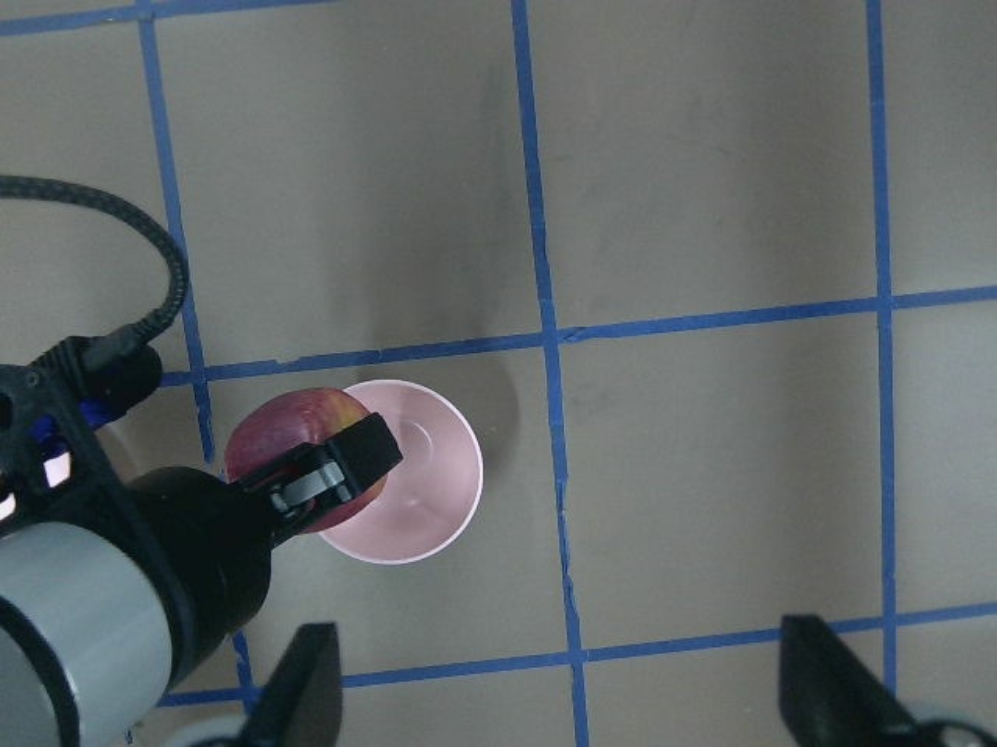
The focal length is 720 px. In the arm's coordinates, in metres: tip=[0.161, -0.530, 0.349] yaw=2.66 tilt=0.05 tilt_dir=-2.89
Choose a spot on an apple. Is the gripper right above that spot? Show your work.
Apple: at (306, 416)
Going straight down, the gripper lands at: (505, 422)
Error right in the picture ≈ -0.100 m
Error up in the picture ≈ 0.028 m
Picture right, in the arm's axes = (cos(yaw), sin(yaw)) = (cos(2.66), sin(2.66)) = (-0.886, 0.463)
Picture up, in the arm's axes = (-sin(yaw), cos(yaw)) = (-0.463, -0.886)
Move = error right · picture right + error up · picture up = -0.100 · (-0.886, 0.463) + 0.028 · (-0.463, -0.886) = (0.076, -0.071) m
New position = tip + move = (0.161, -0.530) + (0.076, -0.071) = (0.237, -0.601) m
Length of the move = √(0.076² + (-0.071)²) = 0.104 m
Lined up (within 0.02 m)? 0.104 ≥ 0.02, so no
